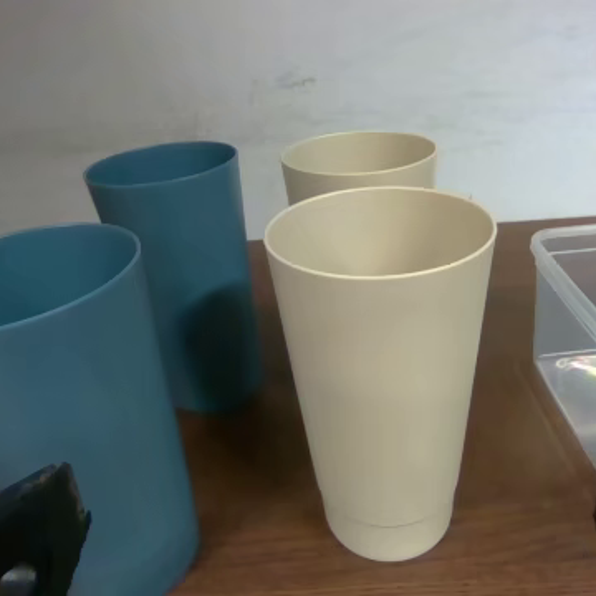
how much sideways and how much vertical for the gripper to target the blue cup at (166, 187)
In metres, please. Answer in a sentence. Getting the TCP in line with the blue cup at (166, 187) takes 0.094 metres to the left and 0.001 metres up.
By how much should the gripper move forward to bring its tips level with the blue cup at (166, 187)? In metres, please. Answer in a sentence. To be level with the blue cup at (166, 187), the gripper must still advance 0.208 metres.
